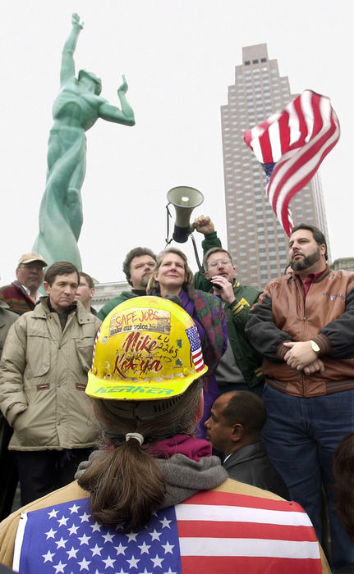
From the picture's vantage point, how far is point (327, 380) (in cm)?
296

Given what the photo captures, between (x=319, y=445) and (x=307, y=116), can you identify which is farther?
(x=307, y=116)

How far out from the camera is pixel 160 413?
1209 millimetres

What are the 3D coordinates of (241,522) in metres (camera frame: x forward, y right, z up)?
(1.05, 0.15, -0.57)

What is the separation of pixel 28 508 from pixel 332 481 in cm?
237

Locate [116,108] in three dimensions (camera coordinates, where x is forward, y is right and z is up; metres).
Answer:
(9.89, -1.38, 4.07)

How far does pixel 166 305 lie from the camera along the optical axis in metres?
1.36

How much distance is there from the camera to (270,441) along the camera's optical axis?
3094mm

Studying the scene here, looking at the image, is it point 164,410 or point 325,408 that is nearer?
point 164,410

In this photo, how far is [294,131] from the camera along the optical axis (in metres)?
5.70

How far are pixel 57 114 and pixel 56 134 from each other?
0.43m

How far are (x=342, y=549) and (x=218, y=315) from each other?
5.53 feet

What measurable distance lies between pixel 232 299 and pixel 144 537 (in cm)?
272

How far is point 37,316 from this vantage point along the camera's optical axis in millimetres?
3465

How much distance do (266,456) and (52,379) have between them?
1.62 meters

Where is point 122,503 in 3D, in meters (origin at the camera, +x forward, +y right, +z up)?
(0.98, -0.12, -0.49)

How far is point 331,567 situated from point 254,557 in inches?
90.8

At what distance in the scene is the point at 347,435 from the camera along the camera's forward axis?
150 centimetres

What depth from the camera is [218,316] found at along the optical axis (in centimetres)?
325

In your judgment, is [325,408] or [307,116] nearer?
[325,408]

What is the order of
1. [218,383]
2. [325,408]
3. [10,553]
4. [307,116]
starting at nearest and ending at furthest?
[10,553] → [325,408] → [218,383] → [307,116]

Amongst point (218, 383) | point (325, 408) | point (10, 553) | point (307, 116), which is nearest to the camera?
point (10, 553)

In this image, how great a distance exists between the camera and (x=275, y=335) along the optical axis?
10.2 feet
